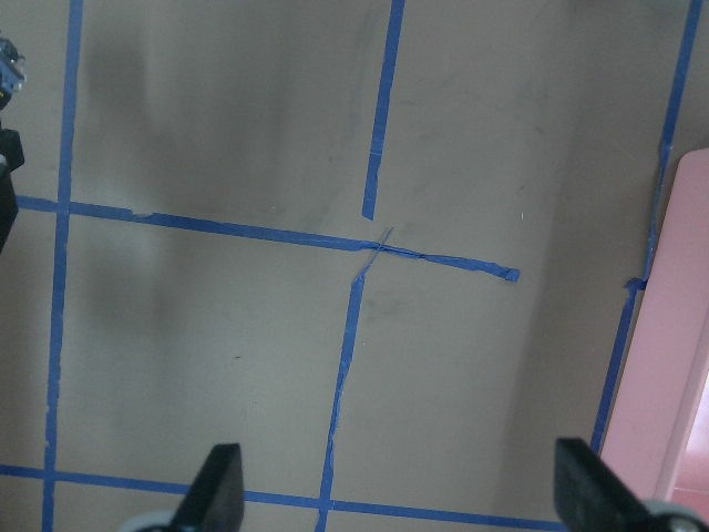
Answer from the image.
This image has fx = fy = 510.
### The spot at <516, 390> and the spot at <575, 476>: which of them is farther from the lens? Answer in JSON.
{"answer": "spot at <516, 390>"}

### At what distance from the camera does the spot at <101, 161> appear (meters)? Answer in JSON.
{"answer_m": 0.407}

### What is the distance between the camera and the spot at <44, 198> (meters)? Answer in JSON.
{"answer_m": 0.410}

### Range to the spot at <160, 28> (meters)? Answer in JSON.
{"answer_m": 0.392}

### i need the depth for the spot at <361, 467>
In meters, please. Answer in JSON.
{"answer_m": 0.460}

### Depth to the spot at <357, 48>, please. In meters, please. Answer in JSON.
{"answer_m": 0.401}

